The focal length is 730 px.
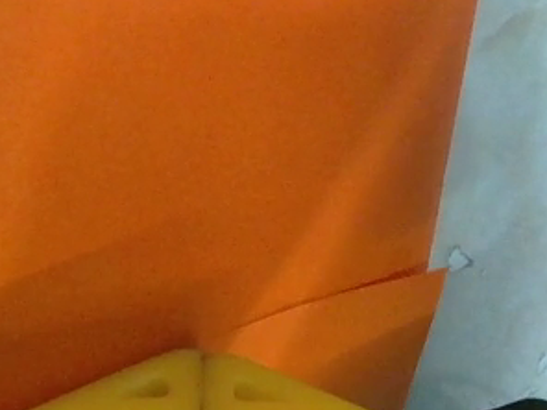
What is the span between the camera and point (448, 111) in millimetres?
131

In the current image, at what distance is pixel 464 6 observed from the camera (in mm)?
125

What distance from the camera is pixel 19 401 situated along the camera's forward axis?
75mm

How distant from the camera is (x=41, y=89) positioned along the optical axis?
6.5 cm

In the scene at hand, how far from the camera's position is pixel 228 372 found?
87 mm

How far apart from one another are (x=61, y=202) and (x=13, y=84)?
0.045 feet

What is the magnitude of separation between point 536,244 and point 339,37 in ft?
0.355

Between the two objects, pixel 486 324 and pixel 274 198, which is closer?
pixel 274 198

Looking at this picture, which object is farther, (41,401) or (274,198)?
(274,198)

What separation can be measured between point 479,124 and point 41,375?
9.8cm

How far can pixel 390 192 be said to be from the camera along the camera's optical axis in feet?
0.402

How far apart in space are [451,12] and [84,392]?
0.084 metres

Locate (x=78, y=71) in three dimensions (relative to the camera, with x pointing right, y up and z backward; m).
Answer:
(-0.019, 0.013, -0.068)

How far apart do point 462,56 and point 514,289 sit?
7.5 cm

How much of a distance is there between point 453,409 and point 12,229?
132 millimetres

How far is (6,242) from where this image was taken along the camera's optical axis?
6.8 centimetres

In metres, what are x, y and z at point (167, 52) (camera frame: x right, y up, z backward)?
(-0.011, 0.016, -0.076)

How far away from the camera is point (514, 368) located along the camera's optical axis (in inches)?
7.84

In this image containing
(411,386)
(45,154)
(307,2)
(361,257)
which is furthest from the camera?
(411,386)

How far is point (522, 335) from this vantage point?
19.7cm

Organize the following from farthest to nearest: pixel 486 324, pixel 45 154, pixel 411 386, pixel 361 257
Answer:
pixel 486 324, pixel 411 386, pixel 361 257, pixel 45 154

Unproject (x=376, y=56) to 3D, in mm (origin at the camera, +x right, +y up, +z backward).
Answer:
(15, 22, -108)

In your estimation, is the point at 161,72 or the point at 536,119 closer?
the point at 161,72
